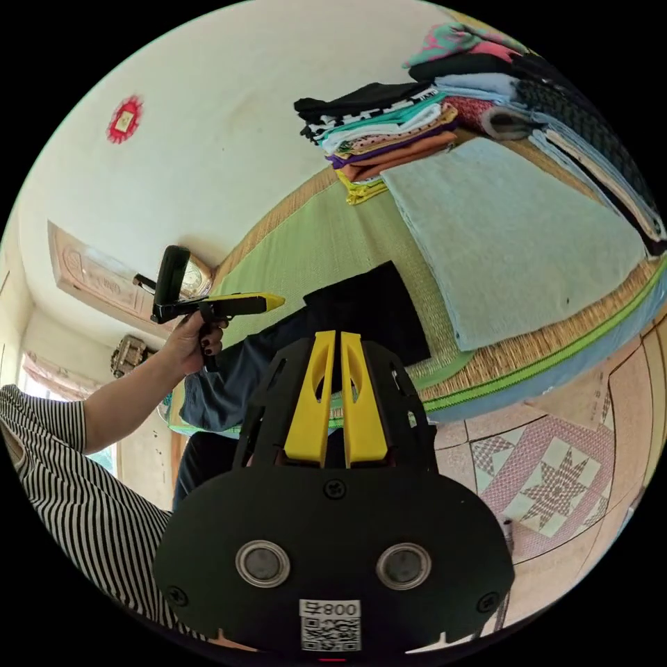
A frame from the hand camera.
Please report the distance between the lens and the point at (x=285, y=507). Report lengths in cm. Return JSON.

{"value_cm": 3.9}

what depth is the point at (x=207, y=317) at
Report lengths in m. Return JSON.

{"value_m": 0.230}

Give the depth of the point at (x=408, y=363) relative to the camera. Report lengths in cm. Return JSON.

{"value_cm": 24.6}

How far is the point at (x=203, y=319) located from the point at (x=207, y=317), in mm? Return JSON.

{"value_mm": 7}

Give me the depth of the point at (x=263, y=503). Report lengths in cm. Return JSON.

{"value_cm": 3.9}

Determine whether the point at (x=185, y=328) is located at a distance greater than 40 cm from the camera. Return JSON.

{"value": false}

